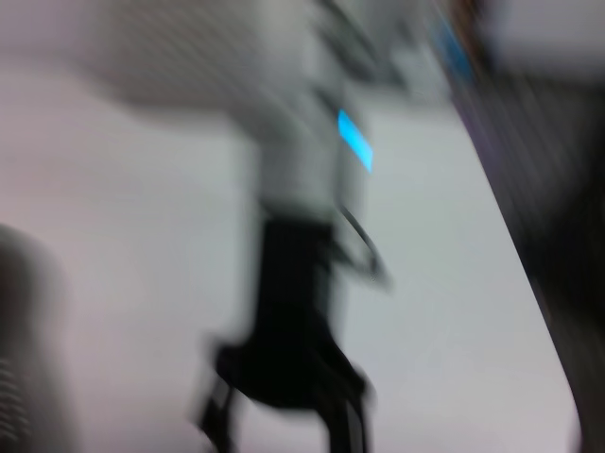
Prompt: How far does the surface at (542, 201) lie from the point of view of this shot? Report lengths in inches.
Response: 84

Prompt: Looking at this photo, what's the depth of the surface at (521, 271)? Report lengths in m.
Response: 0.61

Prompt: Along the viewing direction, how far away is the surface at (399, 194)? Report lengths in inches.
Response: 27

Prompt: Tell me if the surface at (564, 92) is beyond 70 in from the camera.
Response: yep

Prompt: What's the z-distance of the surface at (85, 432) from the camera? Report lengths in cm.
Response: 41

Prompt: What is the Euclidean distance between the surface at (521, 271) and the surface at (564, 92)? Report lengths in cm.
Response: 240

